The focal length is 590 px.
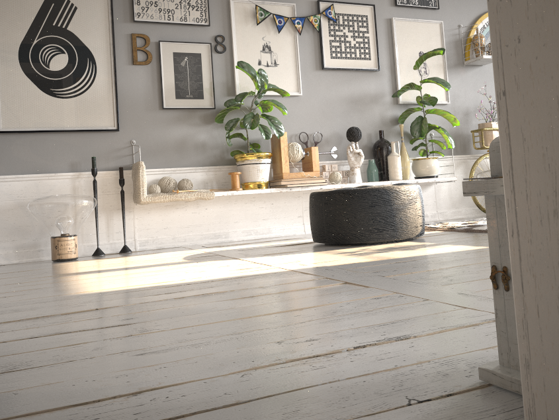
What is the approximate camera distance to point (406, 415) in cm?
84

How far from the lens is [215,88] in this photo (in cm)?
462

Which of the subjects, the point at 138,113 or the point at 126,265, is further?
the point at 138,113

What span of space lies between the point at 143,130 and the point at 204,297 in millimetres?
2670

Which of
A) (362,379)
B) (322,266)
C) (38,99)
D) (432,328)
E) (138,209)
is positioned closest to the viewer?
(362,379)

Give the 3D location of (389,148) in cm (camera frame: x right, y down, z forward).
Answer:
(96, -53, 502)

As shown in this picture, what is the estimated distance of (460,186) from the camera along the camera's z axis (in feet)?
18.2

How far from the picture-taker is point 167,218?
447cm

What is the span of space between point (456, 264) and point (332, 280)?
54cm

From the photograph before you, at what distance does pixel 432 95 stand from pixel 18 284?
13.1 feet

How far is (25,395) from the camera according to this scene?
1075mm

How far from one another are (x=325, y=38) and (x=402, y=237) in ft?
7.42

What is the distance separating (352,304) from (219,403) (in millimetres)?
795

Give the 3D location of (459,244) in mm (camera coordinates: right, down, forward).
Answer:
(959, 184, 3113)

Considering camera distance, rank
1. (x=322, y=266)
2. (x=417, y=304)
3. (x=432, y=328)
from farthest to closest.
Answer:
(x=322, y=266) > (x=417, y=304) > (x=432, y=328)

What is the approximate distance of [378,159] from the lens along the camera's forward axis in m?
5.03

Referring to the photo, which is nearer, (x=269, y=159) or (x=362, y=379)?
(x=362, y=379)

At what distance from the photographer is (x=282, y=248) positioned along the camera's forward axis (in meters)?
3.65

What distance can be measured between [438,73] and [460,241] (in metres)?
2.66

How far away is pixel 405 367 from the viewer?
1.06 m

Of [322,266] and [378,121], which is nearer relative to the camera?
[322,266]

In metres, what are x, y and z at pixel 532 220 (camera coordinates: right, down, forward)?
(0.23, 0.01, 0.54)

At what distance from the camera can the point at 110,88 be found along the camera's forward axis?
429cm
